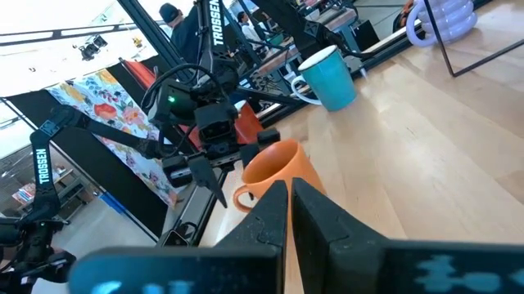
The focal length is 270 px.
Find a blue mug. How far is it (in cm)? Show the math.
Location: (324, 70)
Endpoints: (308, 58), (337, 109)
Size in pixels = √((337 − 308)² + (109 − 58)²) = 59 px
Real size ≈ 13.1 cm
Depth = focal length × real size / size in pixels = 270 × 13.1 / 59 = 59.9 cm
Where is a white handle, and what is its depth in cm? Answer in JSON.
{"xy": [422, 43], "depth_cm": 54.5}
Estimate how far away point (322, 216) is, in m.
0.073
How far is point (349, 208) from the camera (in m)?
0.338
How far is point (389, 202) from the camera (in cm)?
30.9
